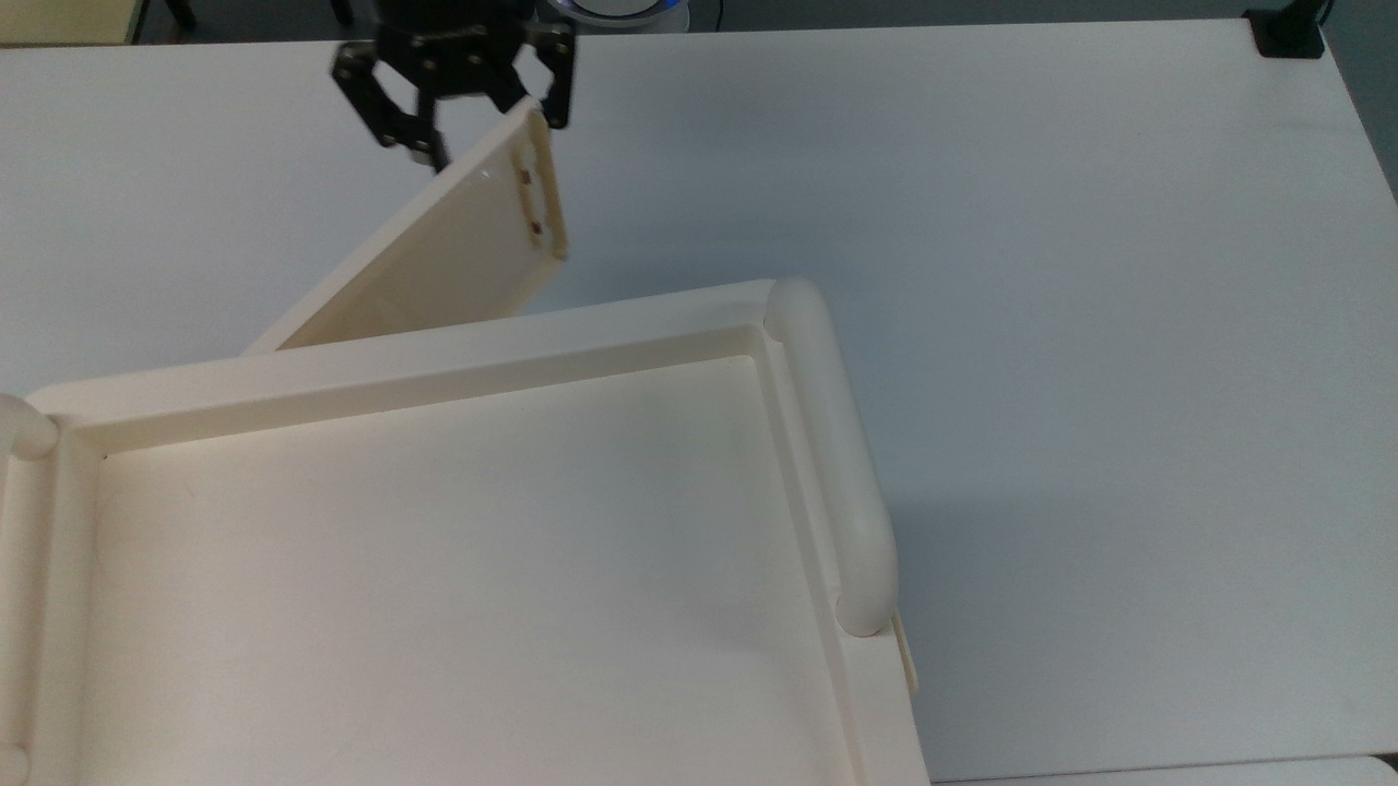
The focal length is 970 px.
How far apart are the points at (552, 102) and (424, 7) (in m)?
0.096
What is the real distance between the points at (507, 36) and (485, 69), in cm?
2.2
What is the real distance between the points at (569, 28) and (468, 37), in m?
0.057
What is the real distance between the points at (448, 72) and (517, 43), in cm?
4.4
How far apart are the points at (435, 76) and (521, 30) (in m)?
0.055
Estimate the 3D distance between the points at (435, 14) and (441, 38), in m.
0.038
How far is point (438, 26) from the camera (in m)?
0.507
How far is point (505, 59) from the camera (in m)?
0.552
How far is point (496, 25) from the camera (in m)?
0.536
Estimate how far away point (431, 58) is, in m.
0.539
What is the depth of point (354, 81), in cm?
55.3
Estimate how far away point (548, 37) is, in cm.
55.1
